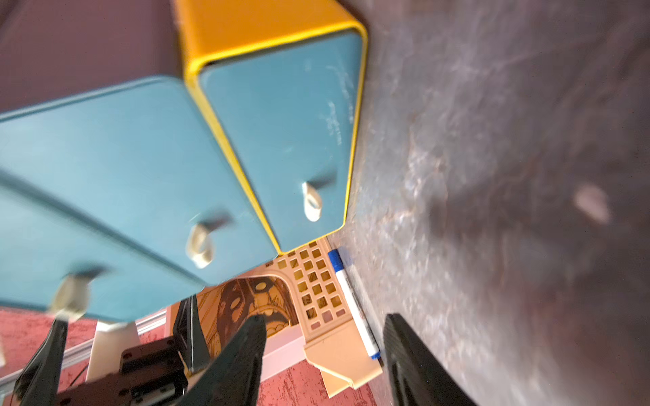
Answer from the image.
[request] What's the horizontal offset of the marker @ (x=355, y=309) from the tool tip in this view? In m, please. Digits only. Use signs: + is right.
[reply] +0.049
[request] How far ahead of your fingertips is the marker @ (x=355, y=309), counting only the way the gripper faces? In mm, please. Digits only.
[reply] 162
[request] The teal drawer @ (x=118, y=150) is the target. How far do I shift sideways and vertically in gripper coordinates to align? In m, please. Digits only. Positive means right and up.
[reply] (-0.082, +0.064)
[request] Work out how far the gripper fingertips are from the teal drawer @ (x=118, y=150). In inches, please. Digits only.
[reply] 4.2
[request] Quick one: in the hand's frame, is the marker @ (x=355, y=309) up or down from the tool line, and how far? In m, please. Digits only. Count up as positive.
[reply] -0.188
